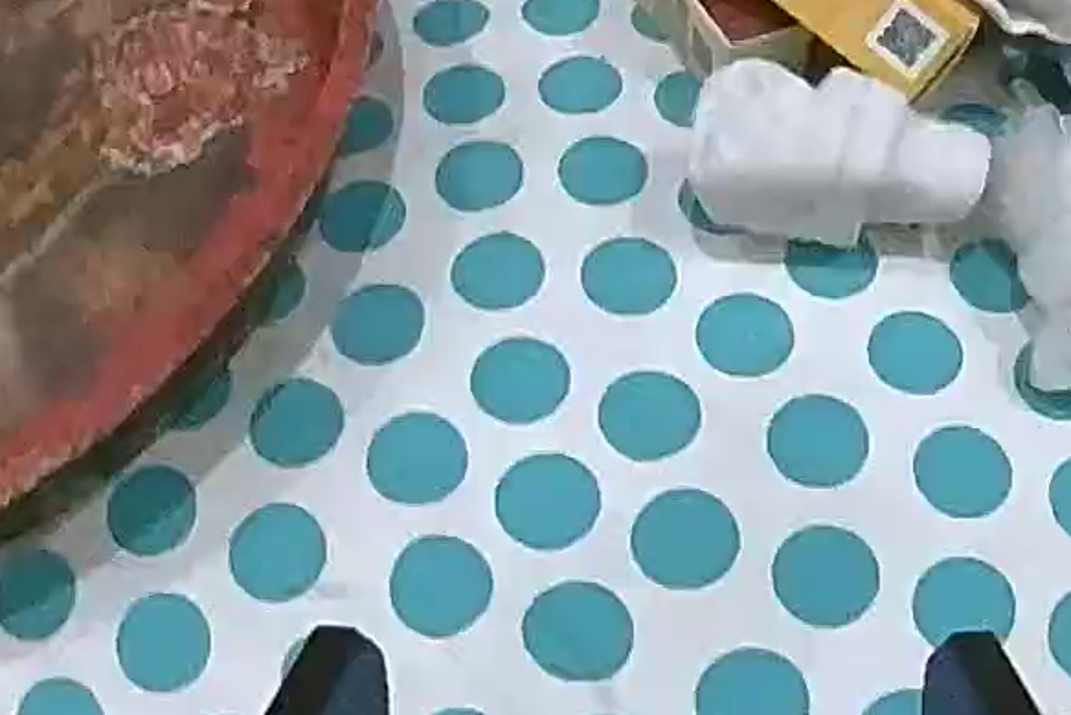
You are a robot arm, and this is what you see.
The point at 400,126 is 0.0 inches above the table.
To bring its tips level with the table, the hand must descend 4.4 inches.
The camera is 9.5 inches above the table.
